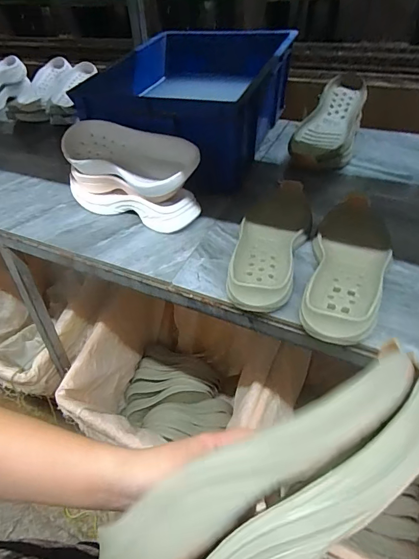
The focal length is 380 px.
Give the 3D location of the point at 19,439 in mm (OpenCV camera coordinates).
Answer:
(-168, 140, 309)

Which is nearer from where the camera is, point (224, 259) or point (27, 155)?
point (224, 259)

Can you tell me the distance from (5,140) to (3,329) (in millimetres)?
671

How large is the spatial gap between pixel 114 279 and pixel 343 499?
0.479m

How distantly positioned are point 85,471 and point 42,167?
104.4 cm

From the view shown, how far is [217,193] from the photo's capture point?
74.3 centimetres

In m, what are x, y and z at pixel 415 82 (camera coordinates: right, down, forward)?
(0.731, -0.718, 1.541)

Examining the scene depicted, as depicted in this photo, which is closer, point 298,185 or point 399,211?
point 298,185

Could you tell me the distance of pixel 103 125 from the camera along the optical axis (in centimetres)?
70.2

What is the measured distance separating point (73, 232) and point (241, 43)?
2.311 ft

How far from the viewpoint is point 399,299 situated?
0.559 m

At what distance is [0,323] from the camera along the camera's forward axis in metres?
1.335

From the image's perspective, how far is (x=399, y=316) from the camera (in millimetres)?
536

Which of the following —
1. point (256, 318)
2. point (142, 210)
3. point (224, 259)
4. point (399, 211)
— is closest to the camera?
point (256, 318)

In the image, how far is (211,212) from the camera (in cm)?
71.0

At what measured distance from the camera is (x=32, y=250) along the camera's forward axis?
26.92 inches

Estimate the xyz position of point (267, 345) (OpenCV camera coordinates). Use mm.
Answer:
(174, 221, 1287)

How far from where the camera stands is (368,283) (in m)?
0.543

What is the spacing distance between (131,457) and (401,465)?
0.196 m

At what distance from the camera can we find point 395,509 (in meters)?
0.986

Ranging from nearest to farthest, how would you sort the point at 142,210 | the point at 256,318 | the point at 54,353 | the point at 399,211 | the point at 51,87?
the point at 256,318, the point at 142,210, the point at 399,211, the point at 54,353, the point at 51,87

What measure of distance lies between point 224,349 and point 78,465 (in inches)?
40.38

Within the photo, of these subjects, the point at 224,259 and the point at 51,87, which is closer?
the point at 224,259
